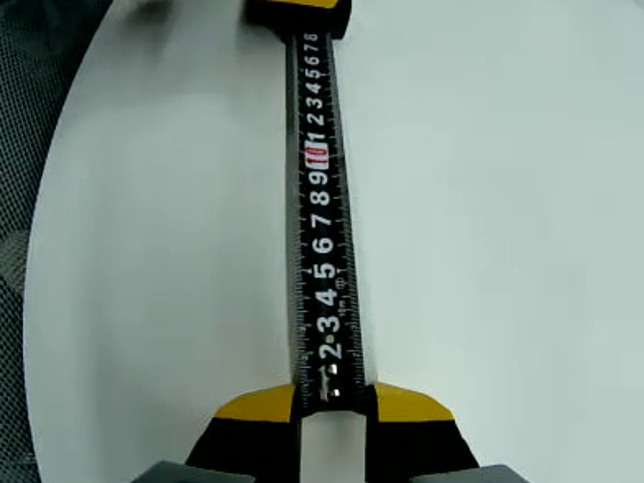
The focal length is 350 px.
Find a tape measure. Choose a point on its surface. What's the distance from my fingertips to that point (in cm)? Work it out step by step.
Where the fingertips would meet: at (344, 370), depth ≈ 12.5 cm
Tape measure: at (327, 337), depth ≈ 11.0 cm
Ahead = object depth − fingertip depth = 11.0 − 12.5 = -1.5 cm
Right of the fingertips ≈ -0.6 cm
Down from the fingertips ≈ -2.0 cm
Distance = √(ahead² + right² + down²) = √((-1.5)² + (-0.6)² + (-2.0)²) = 2.6 cm
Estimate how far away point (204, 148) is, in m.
0.160
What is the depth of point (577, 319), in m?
0.130
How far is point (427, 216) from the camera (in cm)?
14.7
